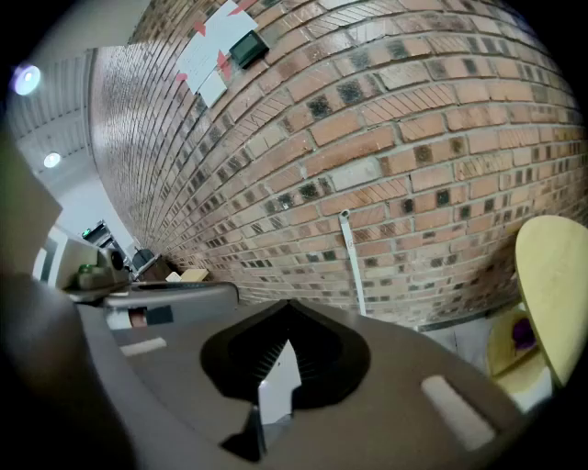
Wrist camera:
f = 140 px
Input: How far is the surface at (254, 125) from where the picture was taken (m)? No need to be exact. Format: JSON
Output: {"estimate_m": 0.31}
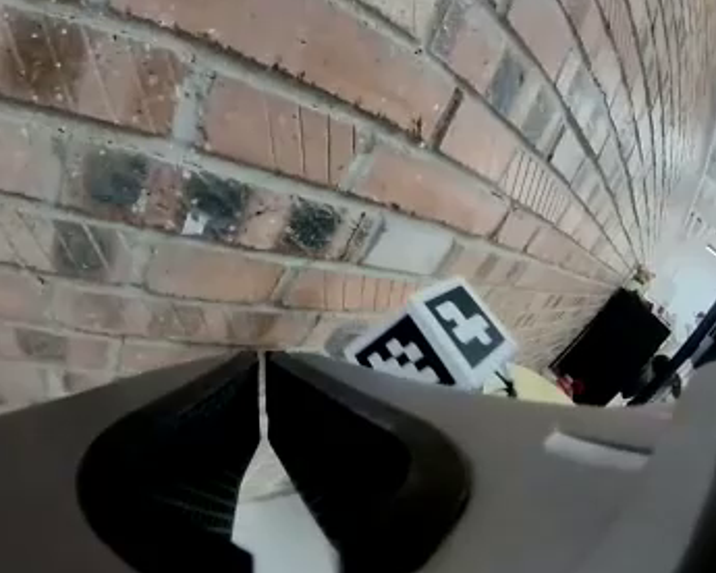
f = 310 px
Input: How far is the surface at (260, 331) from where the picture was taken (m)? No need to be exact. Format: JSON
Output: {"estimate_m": 0.30}
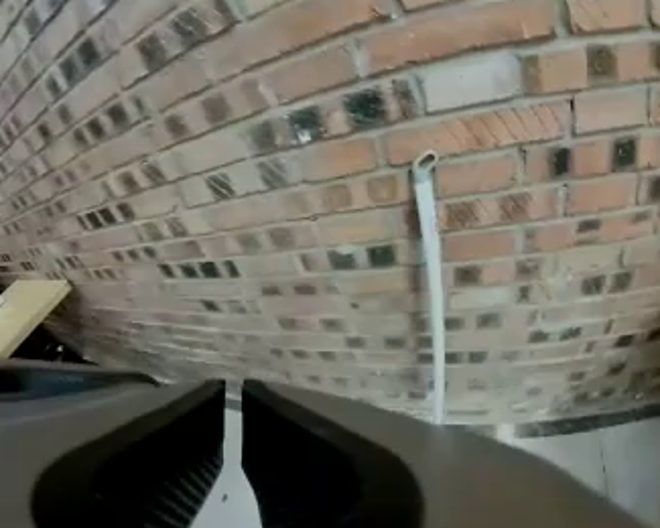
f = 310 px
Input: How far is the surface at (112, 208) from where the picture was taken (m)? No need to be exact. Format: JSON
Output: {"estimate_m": 0.54}
